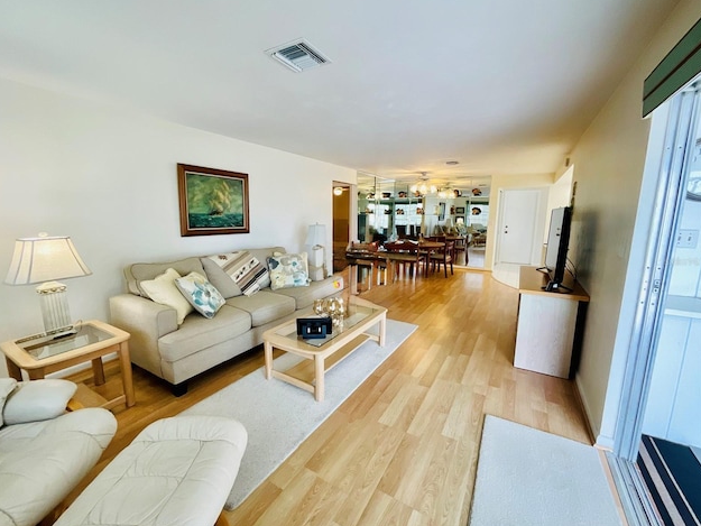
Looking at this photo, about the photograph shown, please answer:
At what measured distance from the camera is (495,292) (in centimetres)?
522

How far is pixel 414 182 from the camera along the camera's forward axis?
7.79 m

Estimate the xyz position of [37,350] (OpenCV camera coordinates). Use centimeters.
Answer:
(-201, 56, 186)

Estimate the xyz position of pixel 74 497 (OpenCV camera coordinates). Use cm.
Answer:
(-137, 116, 145)

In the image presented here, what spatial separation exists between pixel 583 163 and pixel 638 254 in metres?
2.27

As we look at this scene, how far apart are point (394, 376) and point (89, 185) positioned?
3100 millimetres

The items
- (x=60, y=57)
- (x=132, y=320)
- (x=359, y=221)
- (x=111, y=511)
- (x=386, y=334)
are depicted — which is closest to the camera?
(x=111, y=511)

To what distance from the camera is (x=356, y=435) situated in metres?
1.86

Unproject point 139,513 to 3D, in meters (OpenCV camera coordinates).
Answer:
(-0.70, 0.83, 0.97)

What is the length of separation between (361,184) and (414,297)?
4.31 meters

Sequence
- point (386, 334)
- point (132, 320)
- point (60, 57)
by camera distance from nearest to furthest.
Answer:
point (60, 57) < point (132, 320) < point (386, 334)

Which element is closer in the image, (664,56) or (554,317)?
(664,56)

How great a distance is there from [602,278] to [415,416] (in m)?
1.64

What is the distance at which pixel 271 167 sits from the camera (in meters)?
4.25

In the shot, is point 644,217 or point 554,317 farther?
point 554,317

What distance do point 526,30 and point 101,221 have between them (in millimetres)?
3400

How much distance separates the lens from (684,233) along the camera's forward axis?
1719 millimetres

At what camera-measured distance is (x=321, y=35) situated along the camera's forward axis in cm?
153

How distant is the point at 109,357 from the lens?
8.93 ft

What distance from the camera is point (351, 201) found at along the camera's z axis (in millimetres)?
6617

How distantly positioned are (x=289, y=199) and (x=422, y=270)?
12.1 feet

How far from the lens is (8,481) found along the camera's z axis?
101cm

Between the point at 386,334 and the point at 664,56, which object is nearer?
the point at 664,56
